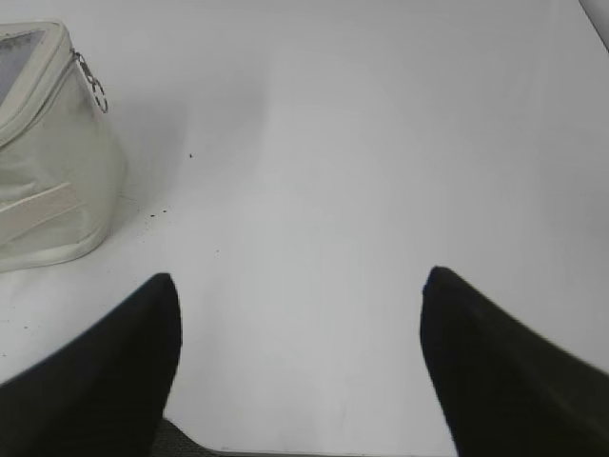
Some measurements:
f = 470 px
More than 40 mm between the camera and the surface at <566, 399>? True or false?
true
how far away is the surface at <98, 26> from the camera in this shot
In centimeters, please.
approximately 59.2 cm
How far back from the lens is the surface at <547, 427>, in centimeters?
approximately 6.4 cm
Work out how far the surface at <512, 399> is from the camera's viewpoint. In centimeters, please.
approximately 7.5 cm
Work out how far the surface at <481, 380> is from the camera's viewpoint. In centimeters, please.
approximately 8.7 cm
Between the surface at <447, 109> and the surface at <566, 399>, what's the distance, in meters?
approximately 0.424 m
